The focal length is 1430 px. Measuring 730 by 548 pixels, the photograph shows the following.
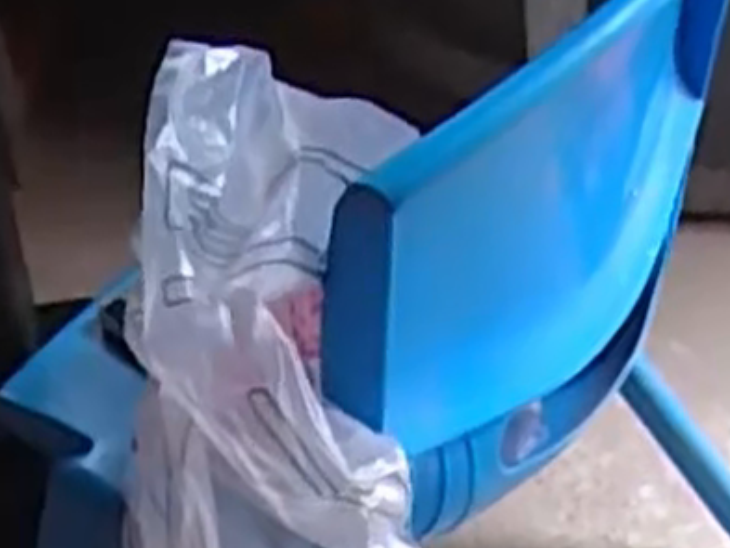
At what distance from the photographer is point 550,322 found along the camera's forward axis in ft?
1.933

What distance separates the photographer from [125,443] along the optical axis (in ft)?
2.326

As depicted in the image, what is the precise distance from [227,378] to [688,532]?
63.6 centimetres

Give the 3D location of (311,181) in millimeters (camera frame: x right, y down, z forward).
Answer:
(-19, -32, 499)

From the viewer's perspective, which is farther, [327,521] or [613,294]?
[613,294]

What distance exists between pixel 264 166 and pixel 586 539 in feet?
1.811

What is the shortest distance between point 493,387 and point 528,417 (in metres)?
0.081

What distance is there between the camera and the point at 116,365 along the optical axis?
0.762 metres

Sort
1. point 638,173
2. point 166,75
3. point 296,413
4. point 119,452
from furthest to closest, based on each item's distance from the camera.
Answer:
point 119,452
point 638,173
point 166,75
point 296,413

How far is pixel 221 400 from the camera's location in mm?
438

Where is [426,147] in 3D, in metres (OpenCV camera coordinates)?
(0.020, -0.040, 0.454)

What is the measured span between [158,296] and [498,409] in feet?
0.632

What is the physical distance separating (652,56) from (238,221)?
23.2cm

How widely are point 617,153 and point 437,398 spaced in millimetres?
135

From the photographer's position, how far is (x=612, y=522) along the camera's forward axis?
0.994 m

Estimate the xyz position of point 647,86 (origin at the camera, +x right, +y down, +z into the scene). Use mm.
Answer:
(128, -85, 638)

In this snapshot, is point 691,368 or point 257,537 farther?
point 691,368

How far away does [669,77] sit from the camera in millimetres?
664

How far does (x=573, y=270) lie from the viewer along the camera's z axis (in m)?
0.591

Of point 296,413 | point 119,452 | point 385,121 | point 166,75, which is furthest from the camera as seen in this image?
point 119,452

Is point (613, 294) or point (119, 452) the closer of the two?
point (613, 294)

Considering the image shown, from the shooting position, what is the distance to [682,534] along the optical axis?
0.990 metres

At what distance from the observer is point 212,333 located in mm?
440
